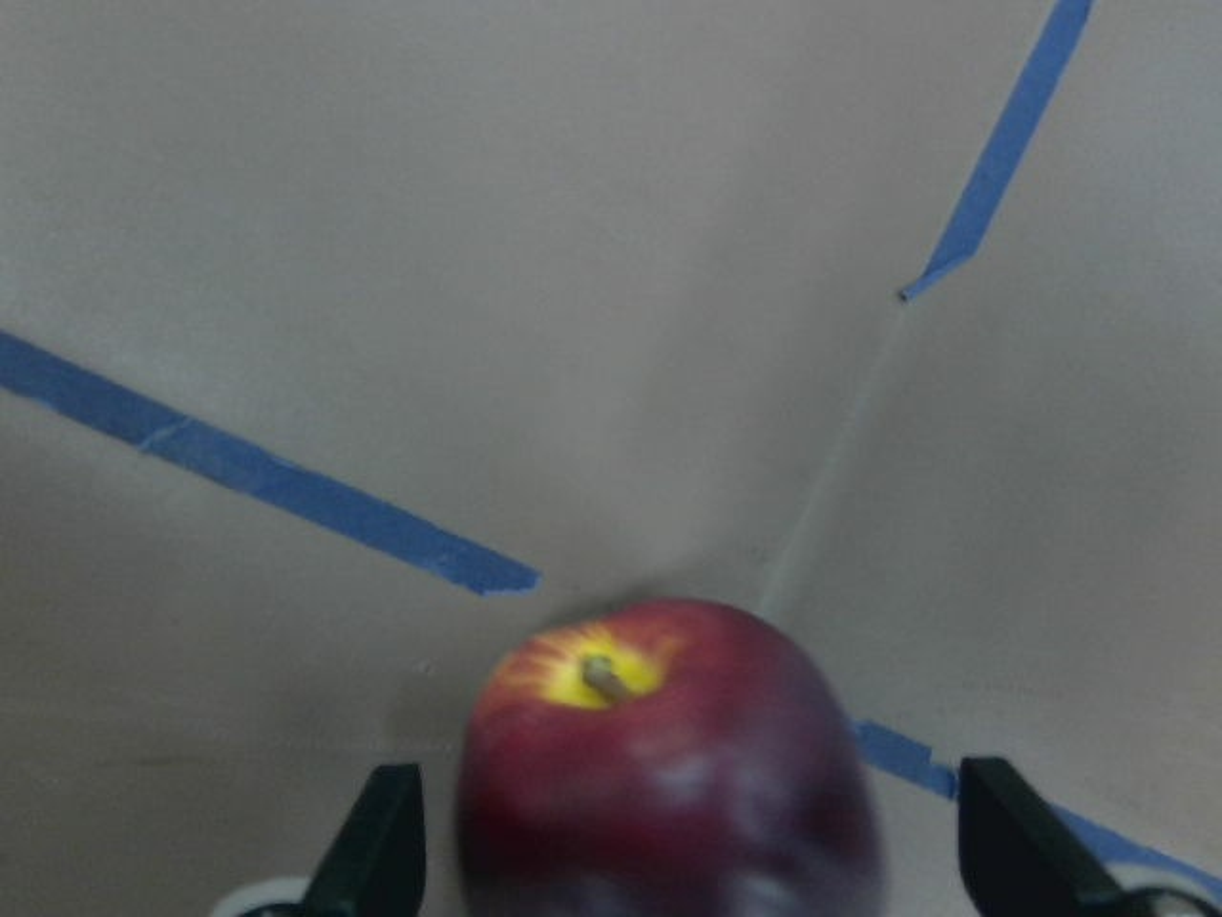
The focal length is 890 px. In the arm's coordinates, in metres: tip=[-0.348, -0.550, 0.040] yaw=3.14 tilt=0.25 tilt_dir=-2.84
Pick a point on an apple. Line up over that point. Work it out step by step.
Apple: pixel (669, 784)
Where the gripper would land: (675, 767)
Offset right in the picture ≈ -0.001 m
Offset up in the picture ≈ -0.003 m
Picture right, in the arm's axes = (cos(yaw), sin(yaw)) = (cos(3.14), sin(3.14)) = (-1.000, 0.002)
Picture up, in the arm's axes = (-sin(yaw), cos(yaw)) = (-0.002, -1.000)
Move = offset right × picture right + offset up × picture up = -0.001 × (-1.000, 0.002) + (-0.003) × (-0.002, -1.000) = (0.001, 0.003) m
Goal = tip + move = (-0.348, -0.550) + (0.001, 0.003) = (-0.347, -0.547) m
Distance to move = √(0.001² + 0.003²) = 0.003 m
Lined up already (within 0.02 m)? 0.003 < 0.02, so yes
